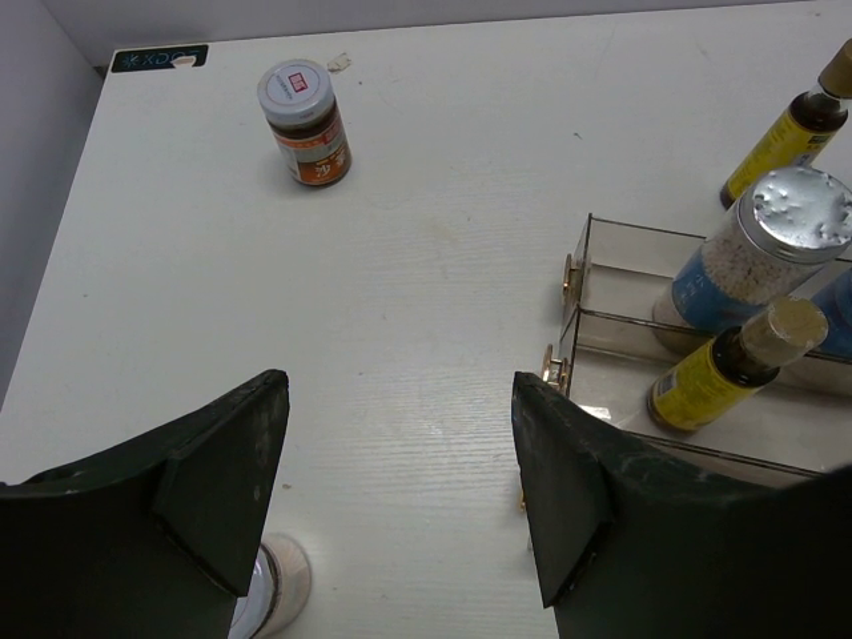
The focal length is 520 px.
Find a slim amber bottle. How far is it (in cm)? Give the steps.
Location: (815, 116)
Opposite edges: (780, 117), (821, 151)
Size in the image = sqrt((821 - 780)^2 + (151 - 117)^2) = 53 px
Physical size: about 3.9 cm
Depth = focal length * physical size / size in the image = 520 * 3.9 / 53 = 38.3 cm
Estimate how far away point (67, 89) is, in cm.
57.4
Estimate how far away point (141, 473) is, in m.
0.074
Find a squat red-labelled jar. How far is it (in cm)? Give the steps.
Location: (294, 92)
Opposite edges: (287, 61), (320, 183)
Size in the image = sqrt((320 - 287)^2 + (183 - 61)^2) = 126 px
Physical size: about 10.5 cm
Depth = focal length * physical size / size in the image = 520 * 10.5 / 126 = 43.3 cm
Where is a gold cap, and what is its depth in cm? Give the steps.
Location: (791, 326)
Opposite edges: (767, 309), (802, 354)
Size in the image = sqrt((802 - 767)^2 + (354 - 309)^2) = 57 px
Physical size: about 2.7 cm
Depth = focal length * physical size / size in the image = 520 * 2.7 / 57 = 24.6 cm
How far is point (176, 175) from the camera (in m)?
0.520
